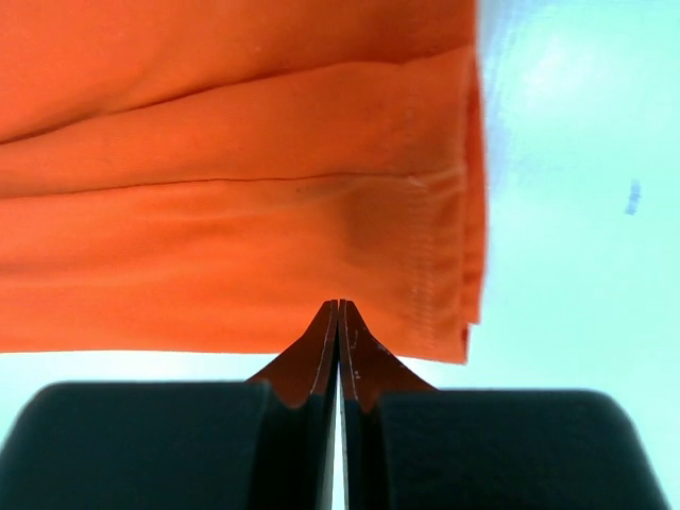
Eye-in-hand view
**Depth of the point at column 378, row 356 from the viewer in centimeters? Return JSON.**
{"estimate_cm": 9.2}

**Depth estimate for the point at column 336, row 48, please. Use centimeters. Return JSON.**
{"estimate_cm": 12.1}

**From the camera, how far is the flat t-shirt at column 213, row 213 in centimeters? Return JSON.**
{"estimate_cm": 15.6}

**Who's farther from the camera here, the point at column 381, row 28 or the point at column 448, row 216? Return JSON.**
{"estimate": "point at column 448, row 216"}

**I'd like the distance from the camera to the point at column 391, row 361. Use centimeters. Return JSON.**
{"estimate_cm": 8.9}

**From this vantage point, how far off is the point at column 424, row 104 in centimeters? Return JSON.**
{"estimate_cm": 12.7}

